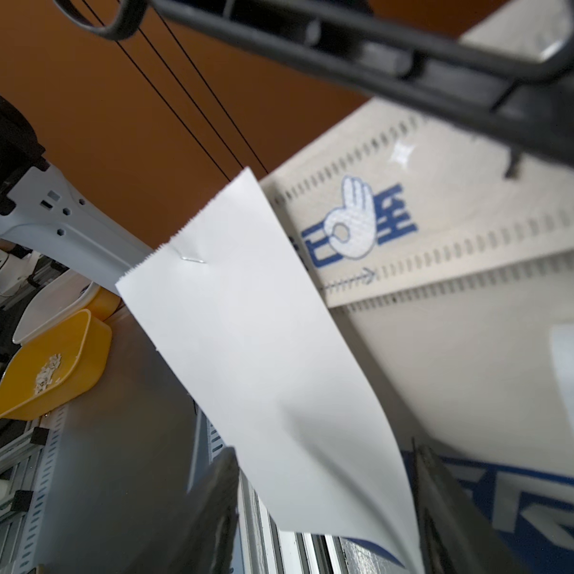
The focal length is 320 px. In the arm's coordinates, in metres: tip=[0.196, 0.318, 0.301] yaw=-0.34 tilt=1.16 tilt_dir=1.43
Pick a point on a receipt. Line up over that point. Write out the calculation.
Receipt: at (265, 348)
Spot straight below the gripper: (452, 521)
Gap right in the image ≈ -0.009 m
Gap up in the image ≈ 0.025 m
Image right, in the arm's axes = (cos(yaw), sin(yaw)) = (cos(-0.34), sin(-0.34)) = (0.943, -0.333)
Image up, in the arm's axes = (-sin(yaw), cos(yaw)) = (0.333, 0.943)
Move = gap right × image right + gap up × image up = -0.009 × (0.943, -0.333) + 0.025 × (0.333, 0.943) = (0.000, 0.027) m
New position = tip + move = (0.196, 0.318) + (0.000, 0.027) = (0.196, 0.345) m
Distance to move = √(0.000² + 0.027²) = 0.027 m
Lined up before the move (within 0.02 m)? 0.027 ≥ 0.02, so no
